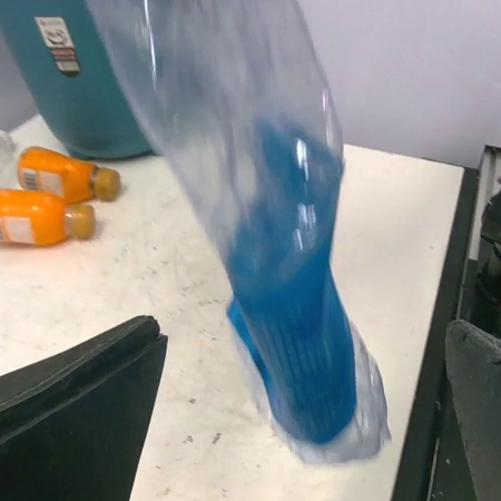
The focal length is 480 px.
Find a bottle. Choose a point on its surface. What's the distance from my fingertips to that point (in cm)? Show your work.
Where the fingertips would meet: at (301, 328), depth ≈ 14.9 cm
Bottle: at (27, 217), depth ≈ 54.9 cm
Forward = object depth - fingertip depth = 54.9 - 14.9 = 40.0 cm
Right of the fingertips ≈ -32.9 cm
Down from the fingertips ≈ -8.1 cm
Total distance = √(forward² + right² + down²) = √(40.0² + (-32.9)² + (-8.1)²) = 52.4 cm
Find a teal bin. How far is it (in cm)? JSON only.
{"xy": [47, 27], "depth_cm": 54.4}
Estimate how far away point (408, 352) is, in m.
0.49
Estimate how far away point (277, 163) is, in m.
0.09
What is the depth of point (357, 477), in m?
0.40
